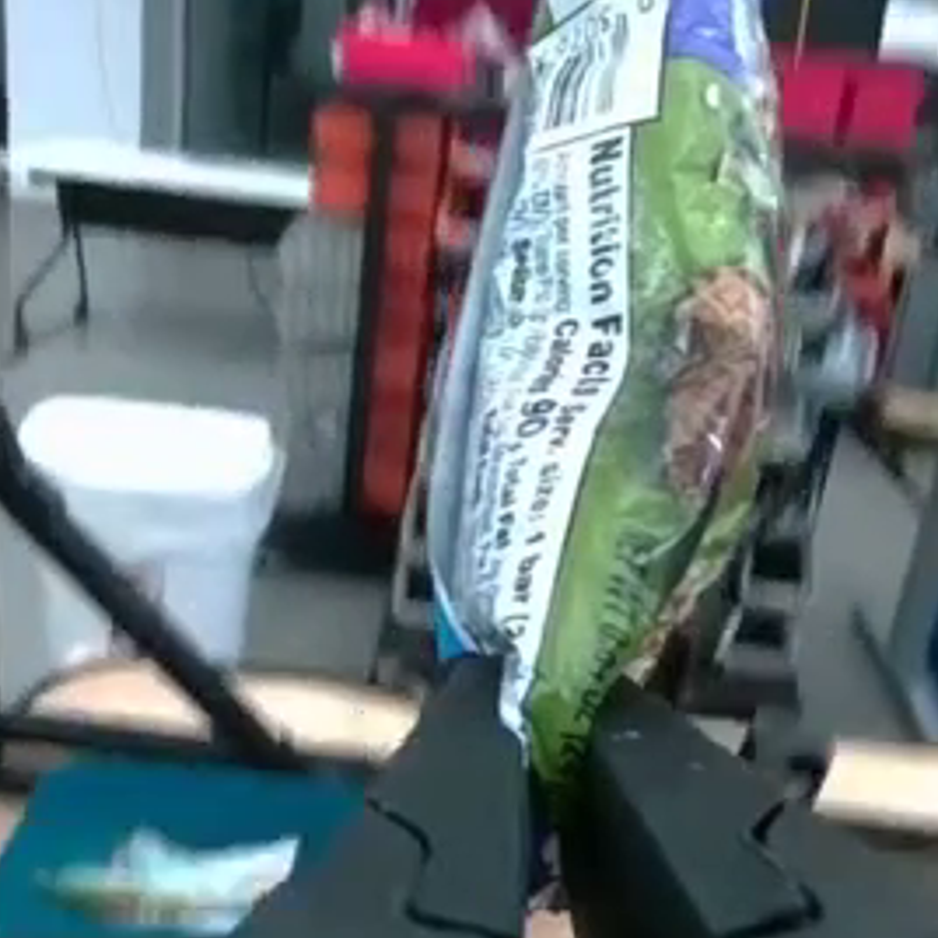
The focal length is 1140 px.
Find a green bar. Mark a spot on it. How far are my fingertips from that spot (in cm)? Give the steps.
Where the fingertips would meet: at (536, 704), depth ~ 10.9 cm
Green bar: at (631, 295), depth ~ 10.2 cm
Ahead = object depth - fingertip depth = 10.2 - 10.9 = -0.7 cm
Right of the fingertips ~ 0.8 cm
Down from the fingertips ~ -3.8 cm
Distance = sqrt(ahead**2 + right**2 + down**2) = sqrt((-0.7)**2 + 0.8**2 + (-3.8)**2) = 3.9 cm
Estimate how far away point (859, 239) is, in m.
2.111
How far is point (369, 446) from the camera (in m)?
2.751
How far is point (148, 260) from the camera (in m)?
4.496
